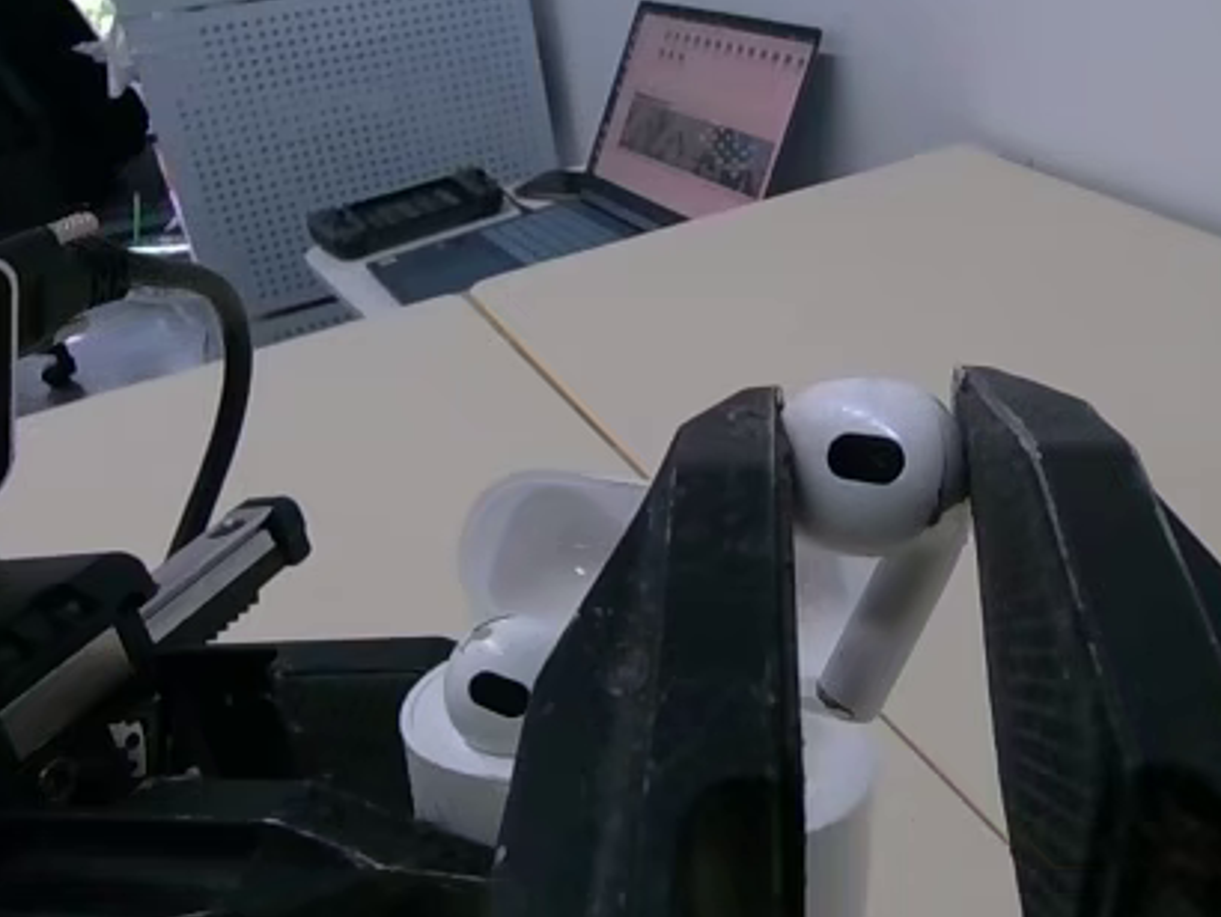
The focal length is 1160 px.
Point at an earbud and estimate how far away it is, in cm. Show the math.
Location: (495, 668)
Endpoints: (468, 743), (515, 618)
Size in pixels = √((515 − 468)² + (743 − 618)²) = 134 px
Real size ≈ 1.3 cm
Depth = focal length × real size ÷ size in pixels = 1160 × 1.3 ÷ 134 = 11.3 cm
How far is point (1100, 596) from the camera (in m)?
0.07
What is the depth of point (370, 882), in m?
0.10
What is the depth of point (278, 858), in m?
0.10
